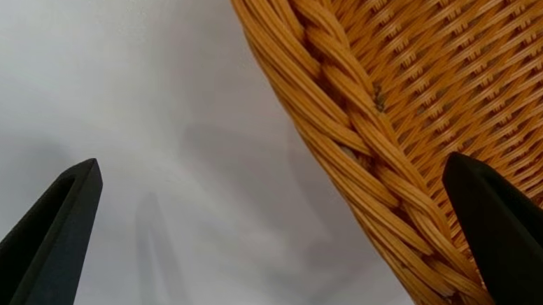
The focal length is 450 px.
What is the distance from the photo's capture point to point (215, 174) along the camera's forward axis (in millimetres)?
167

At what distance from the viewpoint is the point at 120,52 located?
151 millimetres

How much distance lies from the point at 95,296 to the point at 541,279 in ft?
0.460

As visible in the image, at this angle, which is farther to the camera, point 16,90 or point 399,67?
point 399,67

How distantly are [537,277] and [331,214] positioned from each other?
101 mm

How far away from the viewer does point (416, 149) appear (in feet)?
0.582

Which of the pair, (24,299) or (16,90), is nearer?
(24,299)

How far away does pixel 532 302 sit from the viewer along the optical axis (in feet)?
0.283

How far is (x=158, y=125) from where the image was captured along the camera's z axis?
158 millimetres

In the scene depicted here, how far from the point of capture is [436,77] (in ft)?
0.577

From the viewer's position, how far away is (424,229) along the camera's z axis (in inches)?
3.93

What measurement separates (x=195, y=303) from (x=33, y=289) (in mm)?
103

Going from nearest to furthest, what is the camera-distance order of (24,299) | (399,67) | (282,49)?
(24,299) < (282,49) < (399,67)

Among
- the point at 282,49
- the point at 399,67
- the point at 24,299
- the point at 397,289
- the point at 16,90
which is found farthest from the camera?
the point at 397,289

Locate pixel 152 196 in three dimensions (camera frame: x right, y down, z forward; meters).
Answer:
(-0.043, 0.016, 0.161)

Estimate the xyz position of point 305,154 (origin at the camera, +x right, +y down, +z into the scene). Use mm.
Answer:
(13, 1, 176)

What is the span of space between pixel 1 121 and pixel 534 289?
15.3 cm

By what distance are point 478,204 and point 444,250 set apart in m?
0.016

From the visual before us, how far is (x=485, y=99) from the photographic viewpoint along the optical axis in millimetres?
182

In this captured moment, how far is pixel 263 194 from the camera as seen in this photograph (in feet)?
0.569

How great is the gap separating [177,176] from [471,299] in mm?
103

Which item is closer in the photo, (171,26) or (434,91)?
(171,26)

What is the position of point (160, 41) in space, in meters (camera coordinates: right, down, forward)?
(-0.038, -0.037, 0.155)
